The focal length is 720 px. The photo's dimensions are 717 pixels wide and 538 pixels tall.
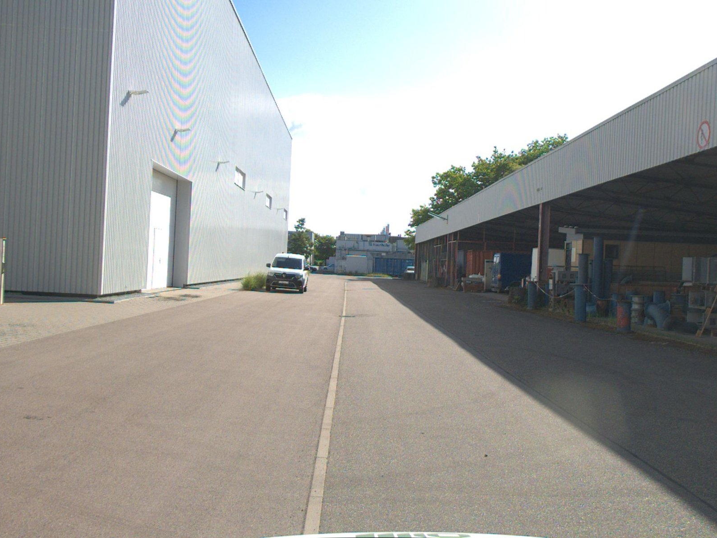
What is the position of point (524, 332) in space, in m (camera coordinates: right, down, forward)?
(3.93, 1.44, 17.10)

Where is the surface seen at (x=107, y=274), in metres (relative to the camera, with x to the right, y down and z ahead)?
(-7.19, 0.14, 20.95)

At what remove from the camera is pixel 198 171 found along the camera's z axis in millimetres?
32504

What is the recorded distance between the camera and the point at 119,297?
2211 cm

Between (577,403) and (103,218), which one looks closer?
(577,403)

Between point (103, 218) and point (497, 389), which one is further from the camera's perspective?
point (103, 218)

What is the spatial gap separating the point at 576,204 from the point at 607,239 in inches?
472

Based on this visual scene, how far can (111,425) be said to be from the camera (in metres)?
6.40

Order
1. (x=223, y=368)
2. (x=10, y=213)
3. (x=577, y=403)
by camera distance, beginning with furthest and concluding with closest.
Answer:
(x=10, y=213) > (x=223, y=368) > (x=577, y=403)

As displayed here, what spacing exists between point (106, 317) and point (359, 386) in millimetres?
8975

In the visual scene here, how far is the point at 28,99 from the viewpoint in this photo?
20464mm

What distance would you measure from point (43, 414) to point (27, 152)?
15832mm

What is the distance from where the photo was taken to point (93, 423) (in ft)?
21.0

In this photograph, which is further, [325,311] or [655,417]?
[325,311]

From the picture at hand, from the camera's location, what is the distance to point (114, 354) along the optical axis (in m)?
10.5

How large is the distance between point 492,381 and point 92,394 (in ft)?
16.6

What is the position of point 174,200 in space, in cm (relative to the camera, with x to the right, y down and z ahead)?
(-784, -277, 3096)

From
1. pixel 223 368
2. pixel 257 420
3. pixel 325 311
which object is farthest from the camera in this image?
pixel 325 311

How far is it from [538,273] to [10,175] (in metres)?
18.6

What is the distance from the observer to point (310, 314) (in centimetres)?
2264

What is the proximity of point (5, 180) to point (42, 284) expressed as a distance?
9.68 ft

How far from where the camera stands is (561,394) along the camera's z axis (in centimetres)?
875

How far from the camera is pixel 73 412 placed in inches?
266
